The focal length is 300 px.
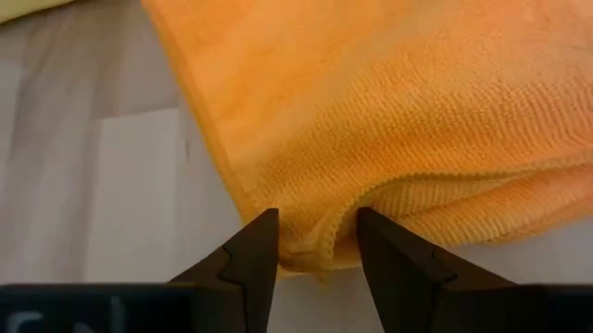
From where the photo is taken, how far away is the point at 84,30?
0.516ft

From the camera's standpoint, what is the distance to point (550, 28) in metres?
0.107

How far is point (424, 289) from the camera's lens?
0.063 m

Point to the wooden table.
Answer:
(102, 185)

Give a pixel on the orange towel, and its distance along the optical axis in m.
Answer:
[398, 110], 0.101 m

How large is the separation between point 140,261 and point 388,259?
10.0 centimetres

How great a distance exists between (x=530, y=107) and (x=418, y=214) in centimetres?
5.0

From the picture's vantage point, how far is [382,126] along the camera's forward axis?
10.2cm

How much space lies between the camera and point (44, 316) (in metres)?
0.035

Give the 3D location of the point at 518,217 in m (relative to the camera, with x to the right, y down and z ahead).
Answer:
(0.073, 0.016, 0.097)

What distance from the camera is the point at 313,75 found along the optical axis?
0.392 ft

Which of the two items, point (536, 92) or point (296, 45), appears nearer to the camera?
point (536, 92)

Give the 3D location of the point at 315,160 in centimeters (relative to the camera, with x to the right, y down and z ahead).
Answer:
(0.7, -0.3, 10.8)

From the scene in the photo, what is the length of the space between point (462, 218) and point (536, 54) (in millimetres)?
63

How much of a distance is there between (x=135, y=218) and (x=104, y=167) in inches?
1.19

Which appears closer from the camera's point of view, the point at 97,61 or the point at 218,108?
the point at 218,108

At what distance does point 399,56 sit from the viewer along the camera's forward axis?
0.355ft

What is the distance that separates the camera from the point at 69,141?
0.471ft

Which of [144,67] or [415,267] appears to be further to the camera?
[144,67]
